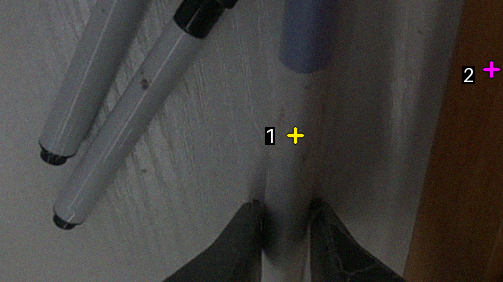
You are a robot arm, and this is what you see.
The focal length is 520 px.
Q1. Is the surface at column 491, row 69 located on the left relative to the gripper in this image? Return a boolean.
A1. false

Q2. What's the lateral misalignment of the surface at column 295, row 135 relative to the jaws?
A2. Looks like 0.3 cm to the right.

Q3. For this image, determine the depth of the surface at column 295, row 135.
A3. Its depth is about 12.4 cm.

